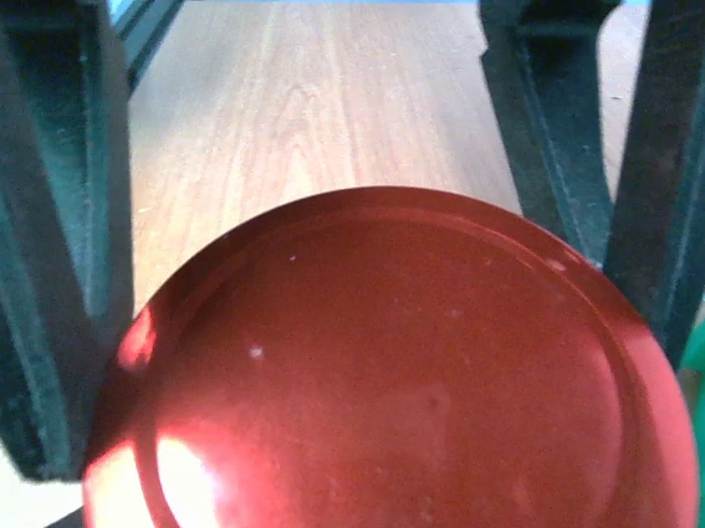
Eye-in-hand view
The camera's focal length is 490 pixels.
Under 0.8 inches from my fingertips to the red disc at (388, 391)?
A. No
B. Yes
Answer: A
